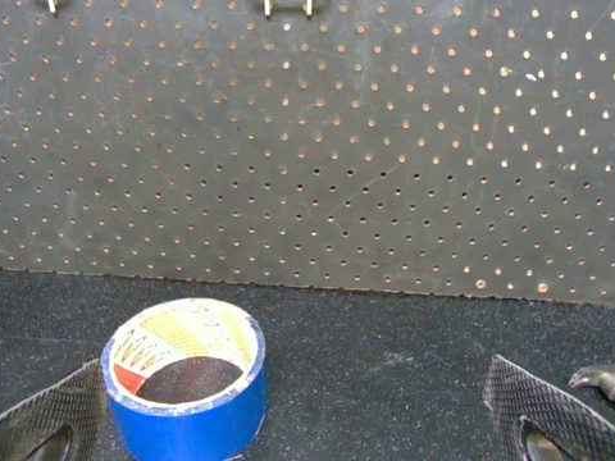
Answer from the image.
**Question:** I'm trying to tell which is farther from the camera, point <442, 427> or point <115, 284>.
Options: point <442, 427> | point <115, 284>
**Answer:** point <115, 284>

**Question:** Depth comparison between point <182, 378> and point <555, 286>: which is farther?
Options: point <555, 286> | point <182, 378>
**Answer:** point <555, 286>

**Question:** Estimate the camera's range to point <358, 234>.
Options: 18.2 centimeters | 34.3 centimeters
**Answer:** 34.3 centimeters

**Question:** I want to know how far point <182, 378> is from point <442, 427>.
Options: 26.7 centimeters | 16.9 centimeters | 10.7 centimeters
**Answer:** 16.9 centimeters

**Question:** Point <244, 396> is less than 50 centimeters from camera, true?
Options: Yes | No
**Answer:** Yes

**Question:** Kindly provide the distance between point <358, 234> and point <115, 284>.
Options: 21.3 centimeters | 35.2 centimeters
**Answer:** 21.3 centimeters

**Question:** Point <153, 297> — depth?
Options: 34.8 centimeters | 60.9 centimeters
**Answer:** 34.8 centimeters

